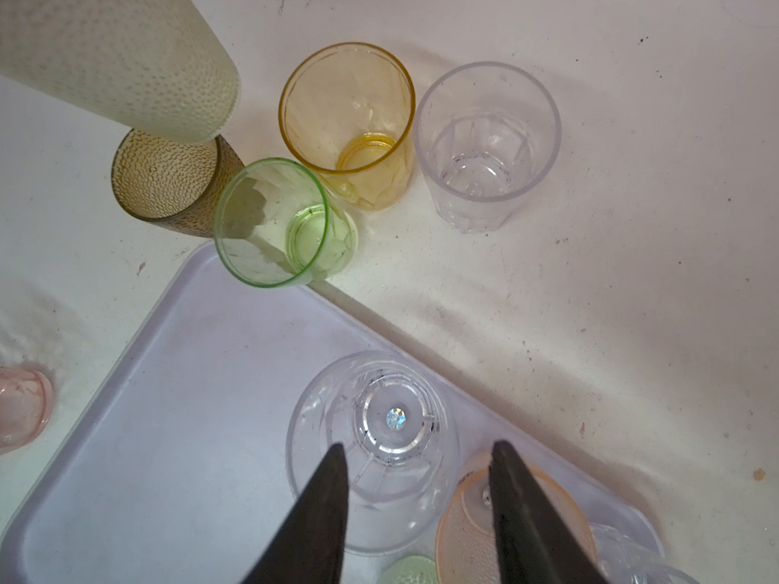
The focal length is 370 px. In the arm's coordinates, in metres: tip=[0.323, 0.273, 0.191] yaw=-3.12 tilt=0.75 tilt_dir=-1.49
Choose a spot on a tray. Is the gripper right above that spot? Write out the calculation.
Tray: pixel (160, 499)
Spot straight below the gripper: (434, 404)
Error right in the image ≈ -0.194 m
Error up in the image ≈ -0.061 m
Image right, in the arm's axes = (cos(yaw), sin(yaw)) = (cos(-3.12), sin(-3.12)) = (-1.000, -0.022)
Image up, in the arm's axes = (-sin(yaw), cos(yaw)) = (0.022, -1.000)
Move = error right × image right + error up × image up = -0.194 × (-1.000, -0.022) + (-0.061) × (0.022, -1.000) = (0.193, 0.065) m
Target = tip + move = (0.323, 0.273) + (0.193, 0.065) = (0.516, 0.338) m
Distance to move = √(0.193² + 0.065²) = 0.204 m
Lined up (within 0.02 m)? 0.204 ≥ 0.02, so no
